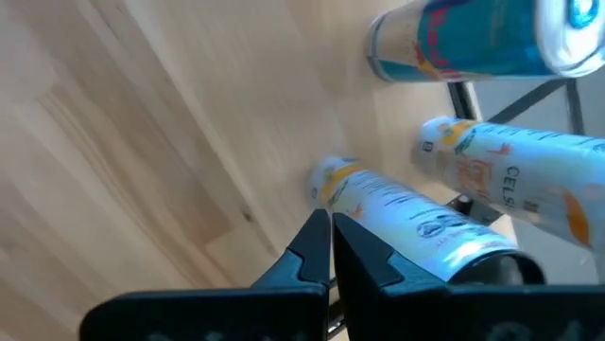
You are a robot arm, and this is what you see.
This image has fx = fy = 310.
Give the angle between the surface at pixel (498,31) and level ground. 90°
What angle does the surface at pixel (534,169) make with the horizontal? 88°
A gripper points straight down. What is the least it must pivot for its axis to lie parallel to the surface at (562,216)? 5°
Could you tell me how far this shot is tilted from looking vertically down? 22°
